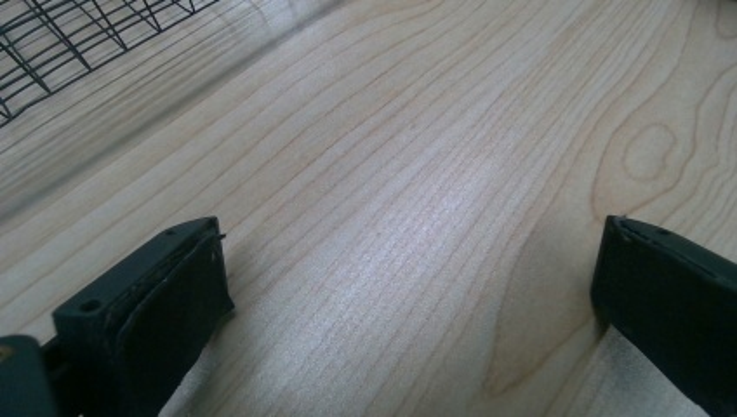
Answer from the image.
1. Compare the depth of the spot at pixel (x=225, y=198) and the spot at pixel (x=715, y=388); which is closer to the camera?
Between the spot at pixel (x=225, y=198) and the spot at pixel (x=715, y=388), the one that comes first in depth is the spot at pixel (x=715, y=388).
